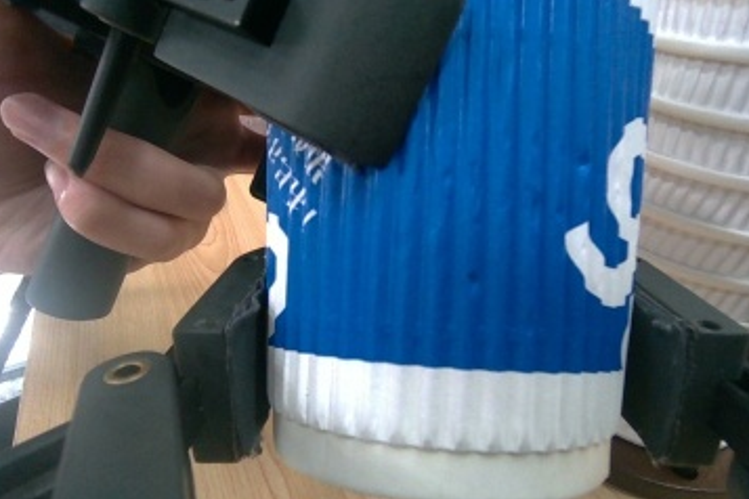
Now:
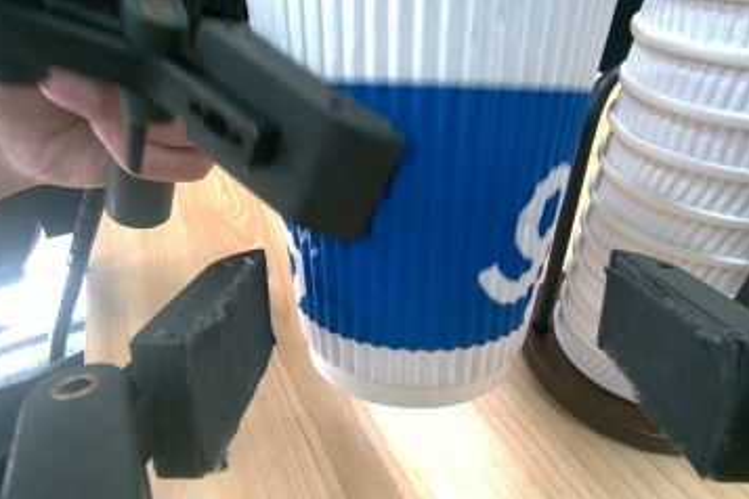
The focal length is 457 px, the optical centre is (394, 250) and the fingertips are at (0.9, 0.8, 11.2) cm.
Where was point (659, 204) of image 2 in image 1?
[667, 220]
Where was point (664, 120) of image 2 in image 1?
[671, 128]
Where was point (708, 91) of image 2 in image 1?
[721, 93]
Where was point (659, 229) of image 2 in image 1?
[669, 249]
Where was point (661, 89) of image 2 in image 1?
[668, 93]
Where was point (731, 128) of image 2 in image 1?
[748, 134]
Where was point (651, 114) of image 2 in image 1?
[657, 121]
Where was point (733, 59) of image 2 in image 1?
out of view
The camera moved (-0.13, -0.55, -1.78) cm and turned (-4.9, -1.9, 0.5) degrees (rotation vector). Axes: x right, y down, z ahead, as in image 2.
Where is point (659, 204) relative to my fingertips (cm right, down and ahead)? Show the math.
Same point in image 1: (667, 220)
Lens distortion: small
Corrected for the turn = (667, 220) rotated by (4.9, 1.9, -0.5) degrees = (690, 177)
Parallax in x = 690 - 659 = 31 px
Pixels from centre = 690 - 394 = 296 px
Depth = (focal length * move right - pixels from centre * move ahead) / parallax = (457 * (-0.13) - 296 * (-1.78)) / 31 = (-59.41 - (-526.88)) / 31 = 467.47 / 31 = 15.1 cm
Right of the camera = (x - centre x) * depth / focal length = (659 - 394) * 15.1 / 457 = 8.8 cm
Down from the camera = (y - centre y) * depth / focal length = (204 - 250) * 15.1 / 457 = -1.5 cm
From the fingertips = (right, down, depth) - fingertips = (8.8, -1.5, 15.1) - (0.9, 0.8, 11.2) = (7.9, -2.3, 3.9) cm
Would the fingertips close on that exact spot? no
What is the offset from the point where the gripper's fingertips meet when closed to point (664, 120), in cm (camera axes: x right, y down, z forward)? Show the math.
Same point in image 1: (671, 128)
Lens distortion: small
Corrected for the turn = (671, 128) rotated by (4.9, 1.9, -0.5) degrees = (699, 79)
Parallax in y = 79 - 120 = -41 px
Pixels from centre = 79 - 250 = -171 px
Depth = (focal length * move down - pixels from centre * move ahead) / parallax = (457 * (-0.55) - (-171) * (-1.78)) / (-41) = (-251.35 - 304.38) / (-41) = -555.73 / (-41) = 13.6 cm
Right of the camera = (x - centre x) * depth / focal length = (664 - 394) * 13.6 / 457 = 8.0 cm
Down from the camera = (y - centre y) * depth / focal length = (120 - 250) * 13.6 / 457 = -3.9 cm
From the fingertips = (right, down, depth) - fingertips = (8.0, -3.9, 13.6) - (0.9, 0.8, 11.2) = (7.1, -4.7, 2.4) cm
Would the fingertips close on that exact spot? no
